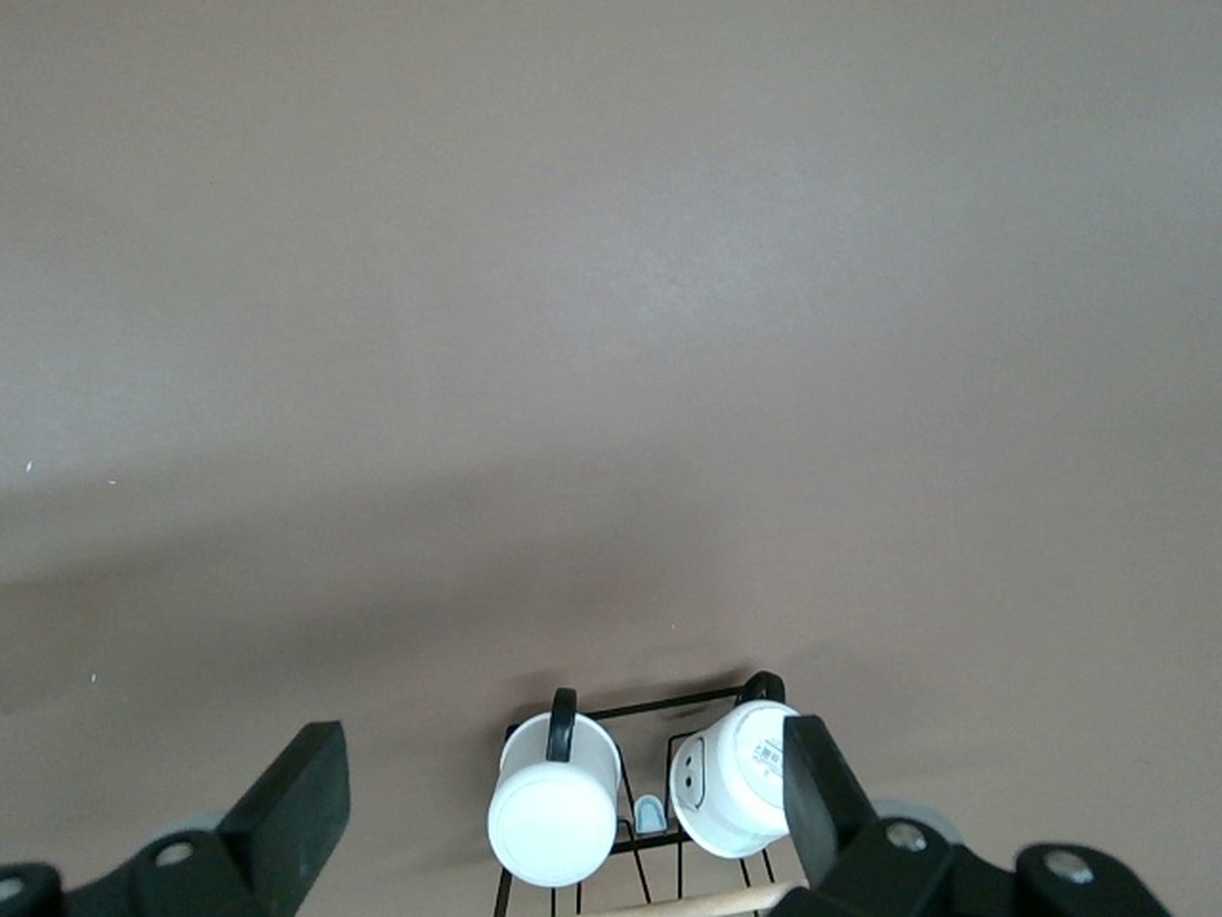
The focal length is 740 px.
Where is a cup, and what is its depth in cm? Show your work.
Location: (558, 788)
Endpoints: (500, 775), (616, 801)
Size in pixels = √((616 - 500)² + (801 - 775)²) = 119 px
Real size ≈ 8.1 cm
Depth = focal length · real size / size in pixels = 740 · 8.1 / 119 = 50.4 cm
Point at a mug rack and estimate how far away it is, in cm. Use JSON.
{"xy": [766, 686], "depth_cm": 59.0}
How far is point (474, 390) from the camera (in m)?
0.59
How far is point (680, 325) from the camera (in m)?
0.59
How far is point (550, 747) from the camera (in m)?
0.52
